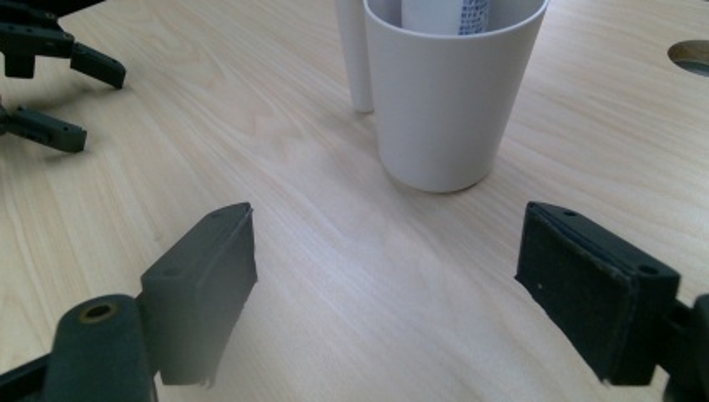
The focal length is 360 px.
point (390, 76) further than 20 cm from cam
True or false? False.
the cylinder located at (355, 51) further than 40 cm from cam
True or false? False.
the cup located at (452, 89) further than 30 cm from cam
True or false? False.
